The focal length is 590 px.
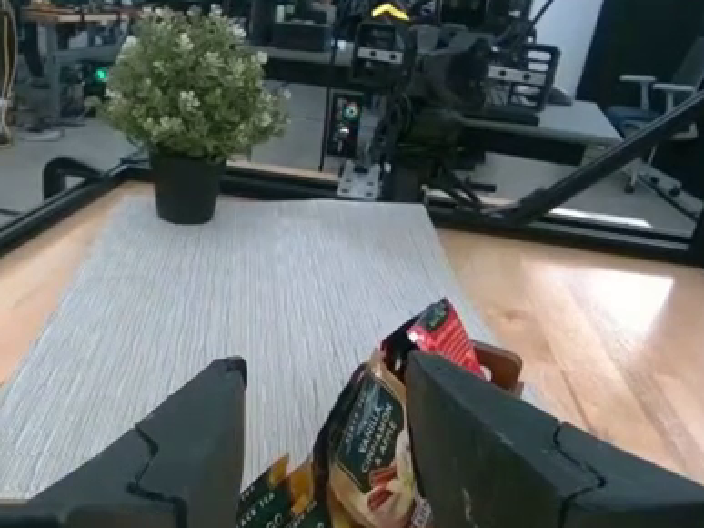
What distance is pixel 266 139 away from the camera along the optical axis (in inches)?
22.78

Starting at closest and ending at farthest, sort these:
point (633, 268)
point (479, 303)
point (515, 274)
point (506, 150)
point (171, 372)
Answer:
point (171, 372) < point (479, 303) < point (515, 274) < point (633, 268) < point (506, 150)

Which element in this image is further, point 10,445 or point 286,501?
point 10,445

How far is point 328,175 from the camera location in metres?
0.844

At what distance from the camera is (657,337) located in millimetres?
548

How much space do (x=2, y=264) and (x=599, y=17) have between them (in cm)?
546.2

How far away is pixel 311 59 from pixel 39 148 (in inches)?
126.18

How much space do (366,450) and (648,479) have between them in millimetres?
171

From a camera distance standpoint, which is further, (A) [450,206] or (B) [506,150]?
(B) [506,150]

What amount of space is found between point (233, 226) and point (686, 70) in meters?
4.414

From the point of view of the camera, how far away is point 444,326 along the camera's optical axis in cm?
31.6

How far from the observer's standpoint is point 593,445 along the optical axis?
0.073 m

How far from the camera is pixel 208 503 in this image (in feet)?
0.232

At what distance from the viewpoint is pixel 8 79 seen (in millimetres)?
3855

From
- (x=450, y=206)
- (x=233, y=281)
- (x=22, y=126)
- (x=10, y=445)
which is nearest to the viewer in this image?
(x=10, y=445)

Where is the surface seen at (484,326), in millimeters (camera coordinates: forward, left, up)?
(515, -109, -53)

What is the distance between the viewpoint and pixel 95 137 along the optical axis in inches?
161.07

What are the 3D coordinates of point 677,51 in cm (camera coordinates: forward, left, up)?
(429.3, -216.0, 142.7)

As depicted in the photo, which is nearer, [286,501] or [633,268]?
[286,501]

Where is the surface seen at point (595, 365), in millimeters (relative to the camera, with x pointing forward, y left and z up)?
(485, -185, -78)

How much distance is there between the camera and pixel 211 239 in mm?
600

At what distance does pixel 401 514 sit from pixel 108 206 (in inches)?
21.14

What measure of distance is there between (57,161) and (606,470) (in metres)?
0.730
